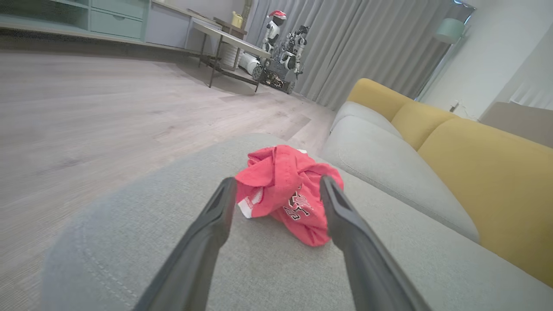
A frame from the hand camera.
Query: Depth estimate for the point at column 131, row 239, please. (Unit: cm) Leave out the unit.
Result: 20.9
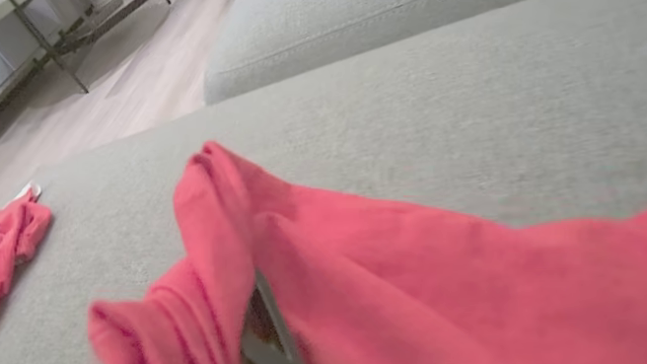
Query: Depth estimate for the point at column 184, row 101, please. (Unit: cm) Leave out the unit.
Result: 146.8
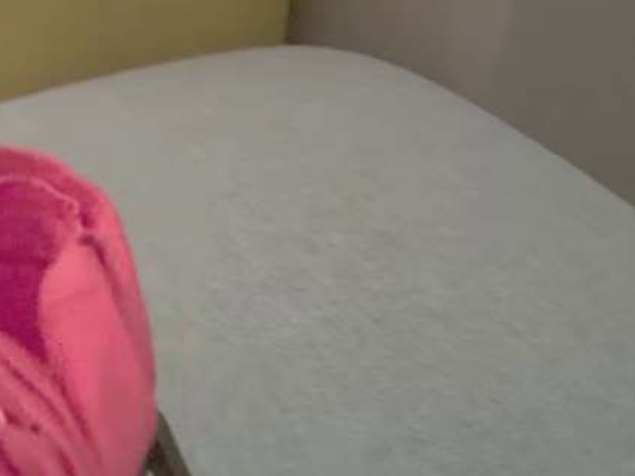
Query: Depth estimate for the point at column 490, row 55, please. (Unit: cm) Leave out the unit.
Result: 48.5
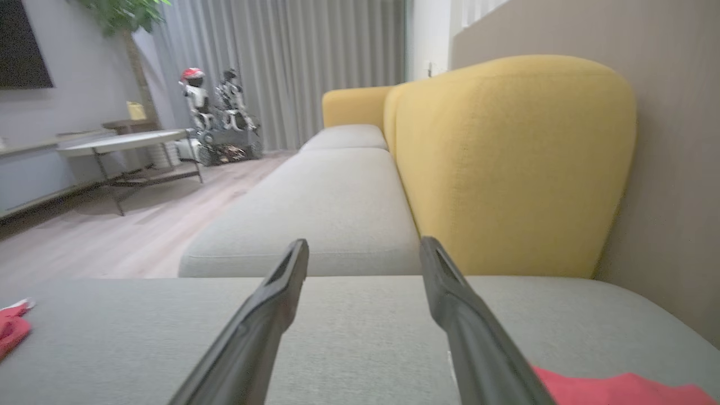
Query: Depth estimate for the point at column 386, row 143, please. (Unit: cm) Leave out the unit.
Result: 186.1
